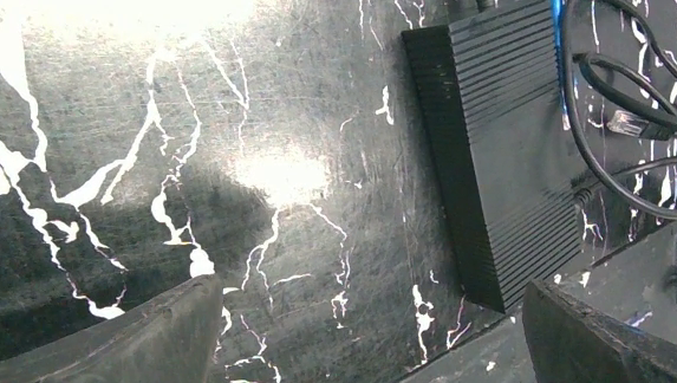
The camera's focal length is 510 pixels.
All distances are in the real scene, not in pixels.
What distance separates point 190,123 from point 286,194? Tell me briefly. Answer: About 45 mm apart.
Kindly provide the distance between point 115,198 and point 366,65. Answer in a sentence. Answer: That's roughly 109 mm.
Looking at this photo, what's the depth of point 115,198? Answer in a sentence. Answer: It's 172 mm away.
